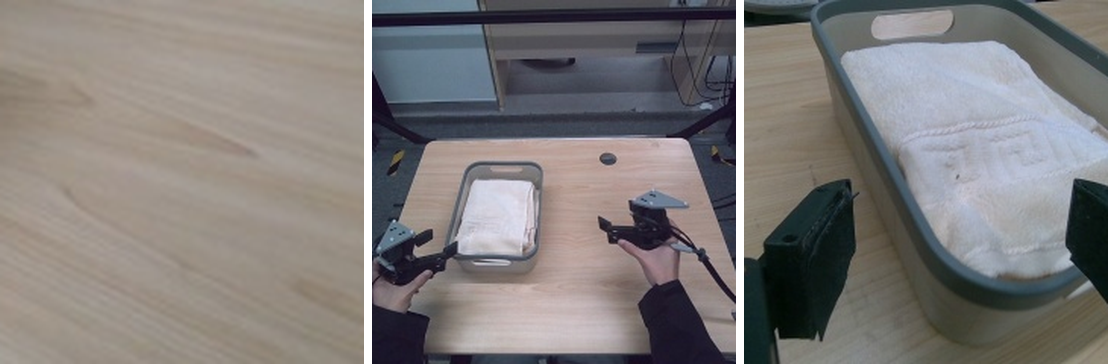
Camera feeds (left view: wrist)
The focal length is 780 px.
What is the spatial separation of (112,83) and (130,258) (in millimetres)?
99

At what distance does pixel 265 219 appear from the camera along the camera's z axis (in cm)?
28.5

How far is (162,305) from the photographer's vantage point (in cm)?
25.5

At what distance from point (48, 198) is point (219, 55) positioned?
113mm

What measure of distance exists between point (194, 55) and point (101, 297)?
0.140 m

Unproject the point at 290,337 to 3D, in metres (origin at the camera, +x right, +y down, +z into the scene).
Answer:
(0.032, 0.048, 0.249)

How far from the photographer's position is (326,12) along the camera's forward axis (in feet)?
1.251

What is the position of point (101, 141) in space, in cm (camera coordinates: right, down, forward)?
(-3.3, -1.6, 31.1)

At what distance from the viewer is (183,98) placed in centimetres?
33.2

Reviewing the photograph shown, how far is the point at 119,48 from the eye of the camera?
35.9 cm

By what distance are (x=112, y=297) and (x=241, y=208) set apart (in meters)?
0.060

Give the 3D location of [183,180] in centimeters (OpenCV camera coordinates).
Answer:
(-0.1, -0.1, 29.7)

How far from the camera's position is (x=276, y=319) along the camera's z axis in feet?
0.832

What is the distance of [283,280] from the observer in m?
0.265

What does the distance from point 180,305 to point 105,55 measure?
0.468 ft

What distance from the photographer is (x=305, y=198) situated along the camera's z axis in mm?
292

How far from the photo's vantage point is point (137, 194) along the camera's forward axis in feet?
0.955

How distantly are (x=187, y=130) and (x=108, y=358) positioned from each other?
0.111m
